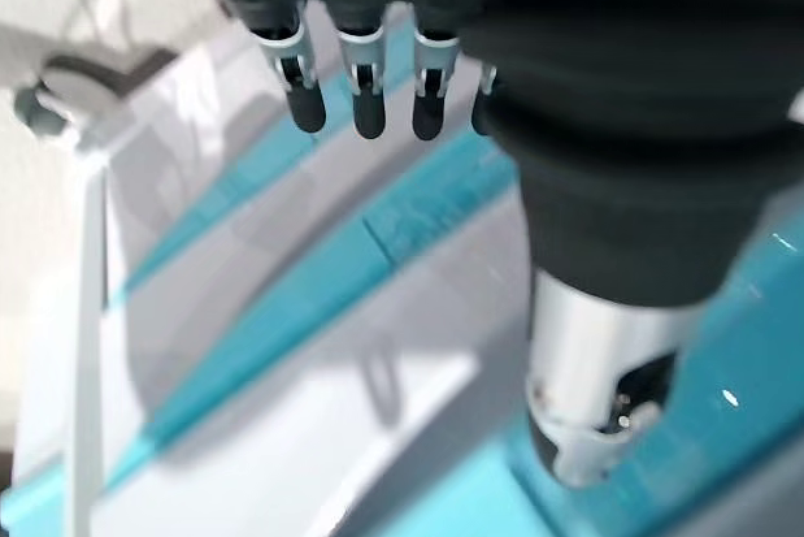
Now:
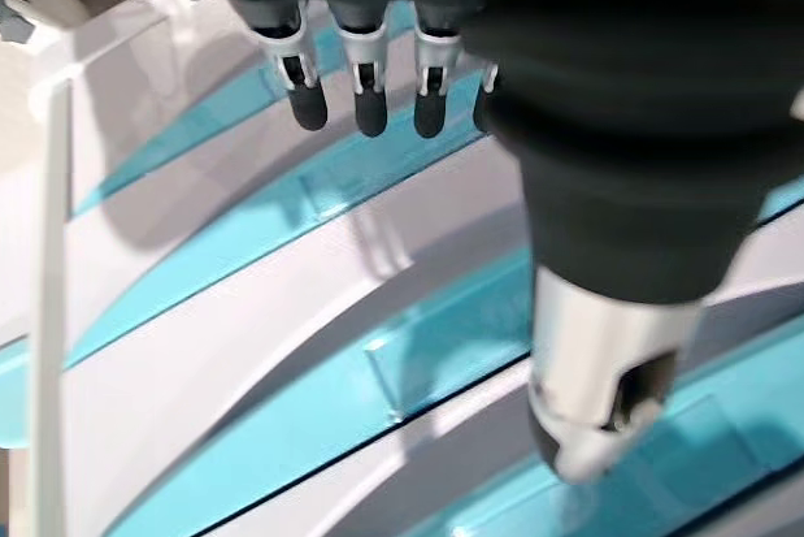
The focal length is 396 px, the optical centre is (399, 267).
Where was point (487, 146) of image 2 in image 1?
hidden
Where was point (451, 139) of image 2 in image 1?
hidden
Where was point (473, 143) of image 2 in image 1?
hidden
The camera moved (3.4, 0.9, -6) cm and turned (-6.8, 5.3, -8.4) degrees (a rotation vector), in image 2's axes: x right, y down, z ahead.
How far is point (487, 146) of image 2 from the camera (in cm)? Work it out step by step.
In image 1: hidden, so can't triangulate
Depth: about 25.4 cm
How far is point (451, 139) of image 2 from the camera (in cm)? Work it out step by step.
In image 1: hidden, so can't triangulate
Depth: about 26.2 cm
